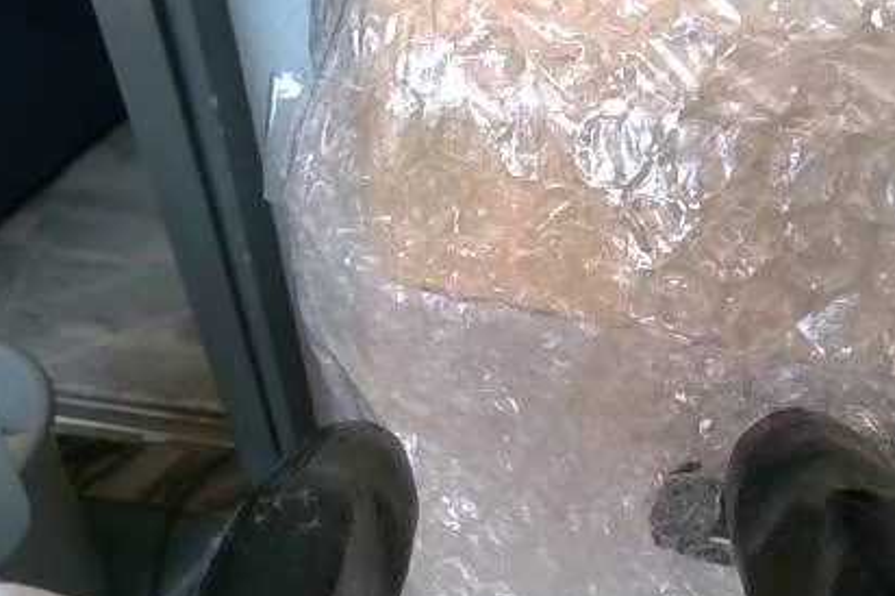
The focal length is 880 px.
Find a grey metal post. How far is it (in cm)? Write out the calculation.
Position in the image: (196, 175)
Edges: (152, 189), (258, 157)
Size in pixels = √((258 - 152)² + (189 - 157)²) = 111 px
Physical size ≈ 9.2 cm
Depth = focal length × physical size / size in pixels = 880 × 9.2 / 111 = 72.9 cm
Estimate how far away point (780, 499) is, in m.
0.09
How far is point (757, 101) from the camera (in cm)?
10.0
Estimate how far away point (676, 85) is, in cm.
10.0
